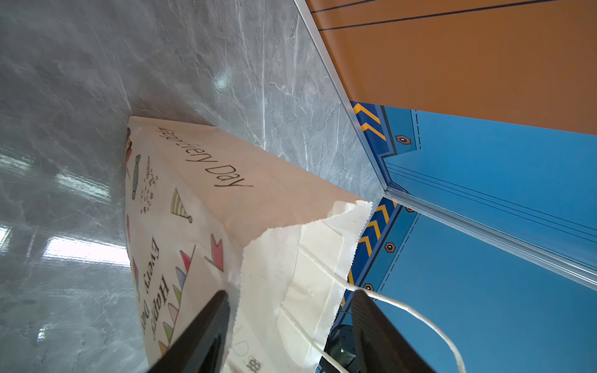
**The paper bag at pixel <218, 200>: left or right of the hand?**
Confirmed: left.

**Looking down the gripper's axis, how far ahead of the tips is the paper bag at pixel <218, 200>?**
0.037 meters more.

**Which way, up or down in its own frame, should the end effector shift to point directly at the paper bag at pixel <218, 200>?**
It's up.

